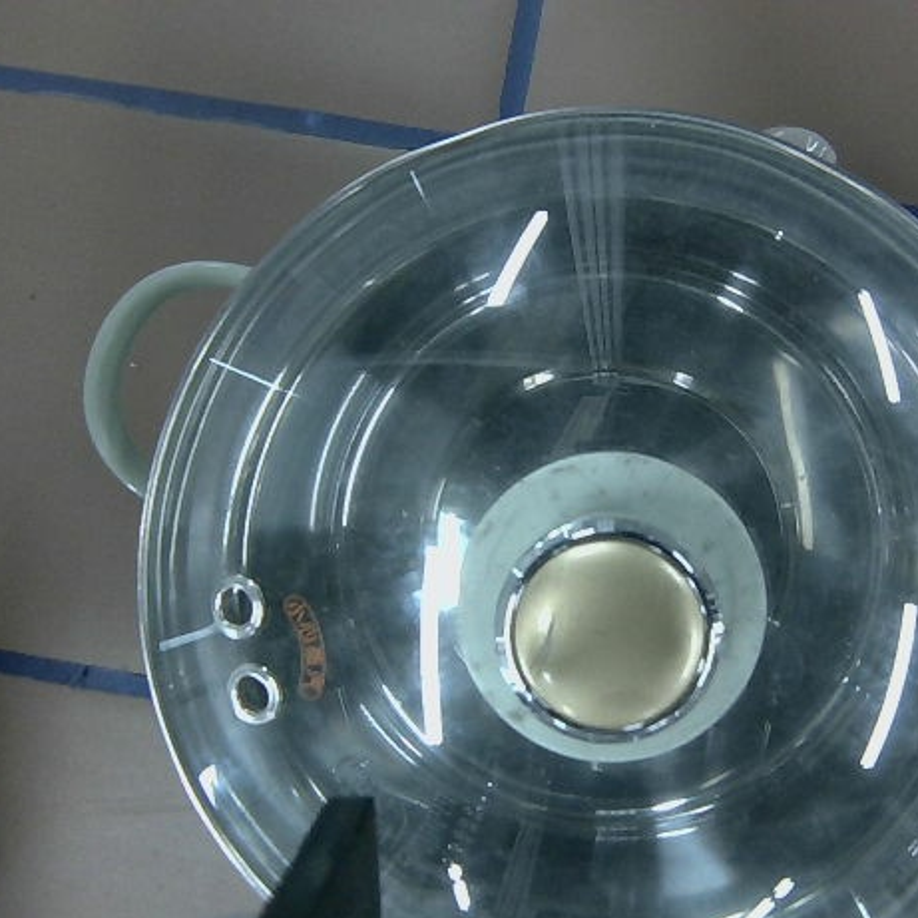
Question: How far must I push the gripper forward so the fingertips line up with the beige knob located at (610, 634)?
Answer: 2.1 centimetres

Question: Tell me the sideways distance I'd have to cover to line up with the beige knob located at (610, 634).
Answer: 0.7 centimetres to the left

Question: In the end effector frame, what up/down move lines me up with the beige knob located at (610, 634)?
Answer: 2.6 centimetres up

